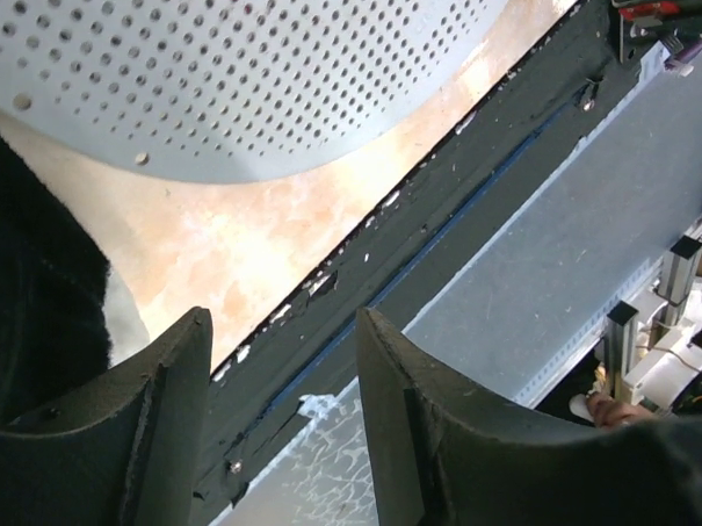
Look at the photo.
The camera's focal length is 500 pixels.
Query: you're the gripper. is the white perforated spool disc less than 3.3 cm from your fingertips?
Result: No.
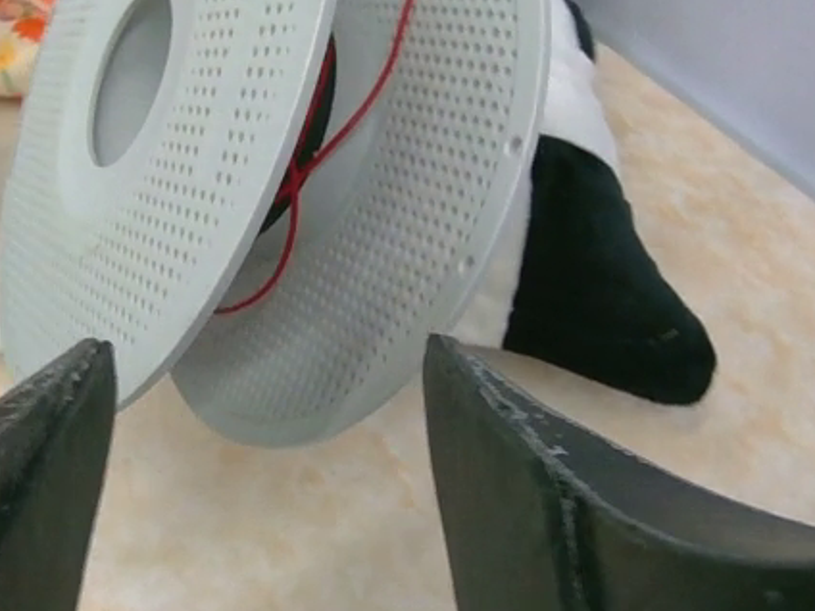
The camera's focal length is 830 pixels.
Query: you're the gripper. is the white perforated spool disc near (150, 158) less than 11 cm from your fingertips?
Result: Yes.
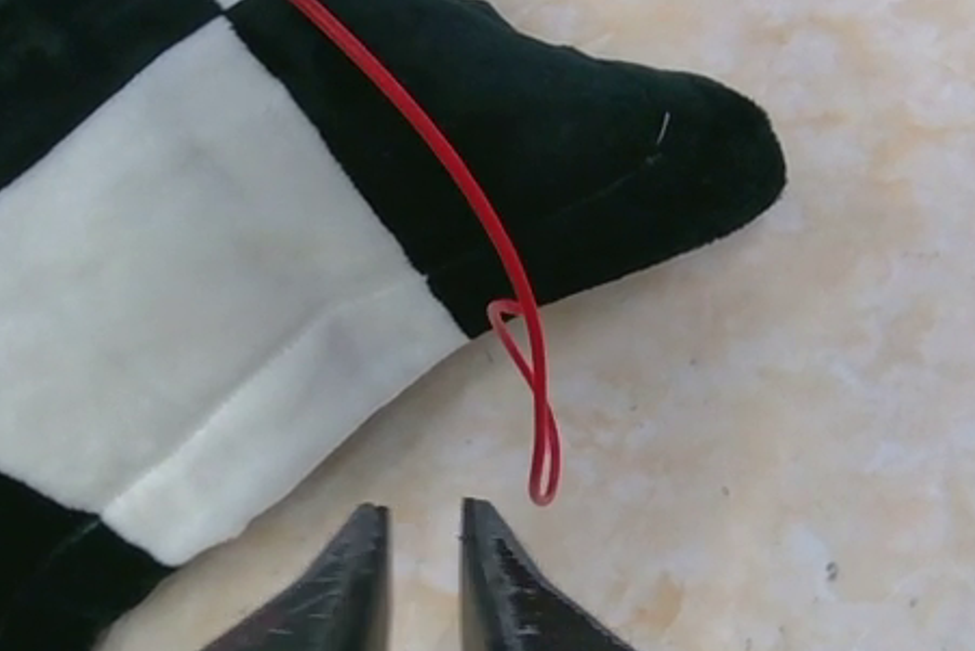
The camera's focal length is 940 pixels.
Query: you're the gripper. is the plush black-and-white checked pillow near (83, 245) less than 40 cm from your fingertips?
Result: Yes.
